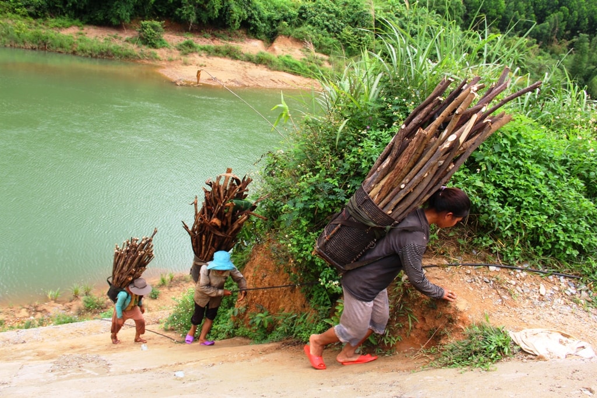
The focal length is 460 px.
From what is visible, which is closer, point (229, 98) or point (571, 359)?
point (571, 359)

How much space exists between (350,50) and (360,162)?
4.04m

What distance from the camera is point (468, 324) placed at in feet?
8.86

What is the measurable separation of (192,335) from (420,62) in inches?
124

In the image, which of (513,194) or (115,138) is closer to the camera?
(513,194)

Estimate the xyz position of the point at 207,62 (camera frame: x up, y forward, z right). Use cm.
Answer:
(659, 2241, -441)

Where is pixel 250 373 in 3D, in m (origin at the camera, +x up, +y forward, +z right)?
(-1.10, 2.92, -0.30)

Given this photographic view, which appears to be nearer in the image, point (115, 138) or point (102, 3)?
point (115, 138)

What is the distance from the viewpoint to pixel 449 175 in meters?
2.56

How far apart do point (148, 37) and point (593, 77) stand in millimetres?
18599

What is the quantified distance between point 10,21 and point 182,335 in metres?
21.9

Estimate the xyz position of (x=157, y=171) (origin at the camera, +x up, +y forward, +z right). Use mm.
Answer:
(617, 10445, -3169)

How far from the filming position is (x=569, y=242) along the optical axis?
3.20 meters

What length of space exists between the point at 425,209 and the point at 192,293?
3130 millimetres

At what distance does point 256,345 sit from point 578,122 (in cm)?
373

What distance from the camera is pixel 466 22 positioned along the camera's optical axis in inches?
557

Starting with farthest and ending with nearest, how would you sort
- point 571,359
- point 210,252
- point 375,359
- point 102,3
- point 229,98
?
point 102,3, point 229,98, point 210,252, point 375,359, point 571,359

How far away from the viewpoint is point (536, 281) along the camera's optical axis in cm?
307

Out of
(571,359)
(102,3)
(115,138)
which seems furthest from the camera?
(102,3)

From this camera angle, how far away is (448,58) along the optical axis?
12.4 feet

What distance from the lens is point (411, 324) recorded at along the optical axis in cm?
290

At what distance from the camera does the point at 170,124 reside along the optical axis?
1379 centimetres

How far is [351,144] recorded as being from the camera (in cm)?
366
